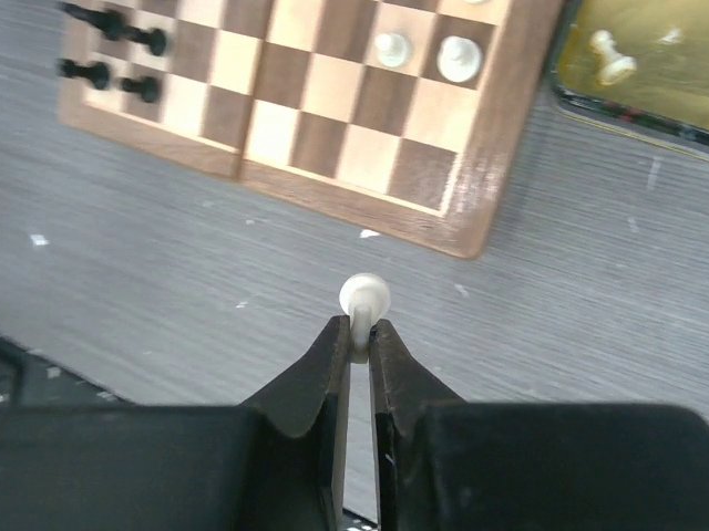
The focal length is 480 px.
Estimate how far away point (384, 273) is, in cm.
29.3
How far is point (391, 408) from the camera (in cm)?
7.6
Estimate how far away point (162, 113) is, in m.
0.29
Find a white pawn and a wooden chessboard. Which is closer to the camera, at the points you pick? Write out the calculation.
White pawn: at (619, 65), depth: about 22.6 cm
Wooden chessboard: at (368, 141), depth: about 25.4 cm
Compare the depths: 22.6 < 25.4
Closer: white pawn
